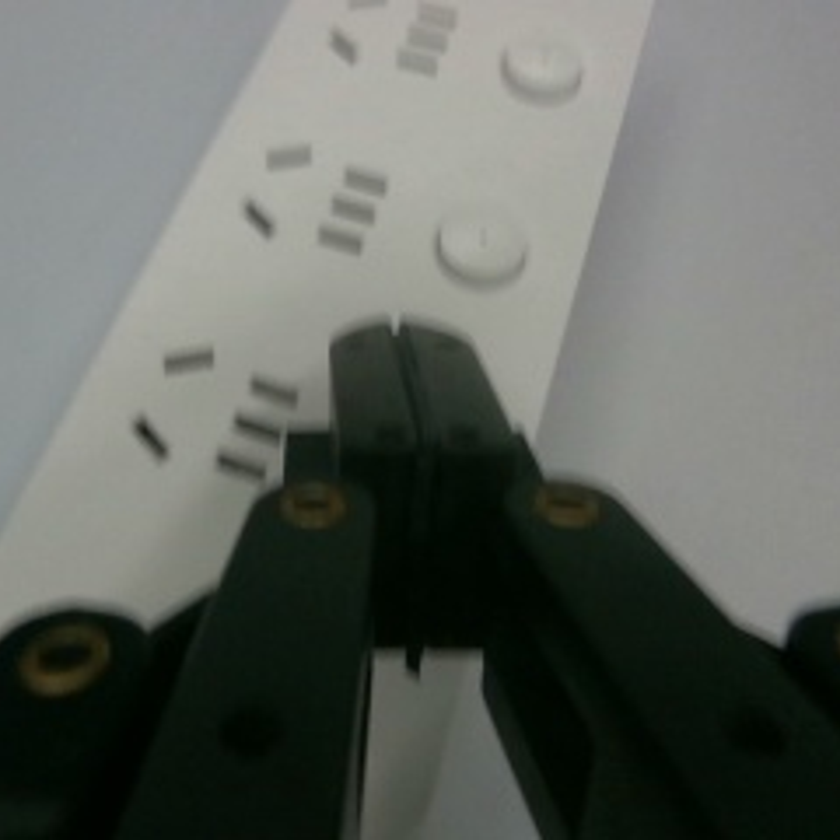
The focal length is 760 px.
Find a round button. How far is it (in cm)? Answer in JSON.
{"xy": [540, 61], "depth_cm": 14.2}
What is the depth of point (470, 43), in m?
0.146
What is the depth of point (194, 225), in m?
0.131
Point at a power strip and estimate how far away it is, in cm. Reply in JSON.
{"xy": [390, 197], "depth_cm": 13.2}
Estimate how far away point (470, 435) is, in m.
0.084
